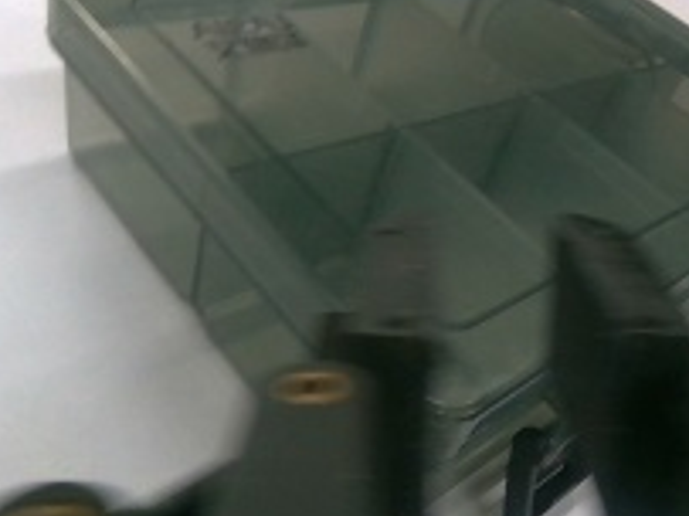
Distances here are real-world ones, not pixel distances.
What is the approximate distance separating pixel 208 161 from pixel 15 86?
0.331 ft

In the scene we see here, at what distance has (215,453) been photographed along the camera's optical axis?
5.69 inches

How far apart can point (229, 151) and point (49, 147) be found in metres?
0.071

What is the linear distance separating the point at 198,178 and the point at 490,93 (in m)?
0.088

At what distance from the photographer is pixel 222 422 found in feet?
0.489

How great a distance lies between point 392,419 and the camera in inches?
3.18

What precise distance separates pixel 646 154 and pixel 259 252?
0.449 ft

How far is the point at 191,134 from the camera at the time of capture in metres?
0.143

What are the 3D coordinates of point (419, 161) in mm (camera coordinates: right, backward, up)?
(17, -162, 21)

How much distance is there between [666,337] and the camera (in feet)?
0.247

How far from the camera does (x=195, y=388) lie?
154mm

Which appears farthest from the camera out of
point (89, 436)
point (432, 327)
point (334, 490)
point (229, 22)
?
point (229, 22)

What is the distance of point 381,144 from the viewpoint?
0.541 ft

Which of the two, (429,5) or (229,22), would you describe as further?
(429,5)

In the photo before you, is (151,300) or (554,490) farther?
(151,300)

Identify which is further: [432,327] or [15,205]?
[15,205]

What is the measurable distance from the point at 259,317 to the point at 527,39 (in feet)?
0.452

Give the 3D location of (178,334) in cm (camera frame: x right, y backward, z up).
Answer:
(-3.5, -16.3, -1.6)

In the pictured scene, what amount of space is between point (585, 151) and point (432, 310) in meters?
0.117

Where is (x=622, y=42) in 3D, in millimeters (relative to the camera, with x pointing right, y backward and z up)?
(94, -240, 73)

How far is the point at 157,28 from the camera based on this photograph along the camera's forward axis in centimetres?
17.6

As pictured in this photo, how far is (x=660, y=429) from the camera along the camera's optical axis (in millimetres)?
78

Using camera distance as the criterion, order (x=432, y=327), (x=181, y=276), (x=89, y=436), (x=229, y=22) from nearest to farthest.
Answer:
1. (x=432, y=327)
2. (x=89, y=436)
3. (x=181, y=276)
4. (x=229, y=22)
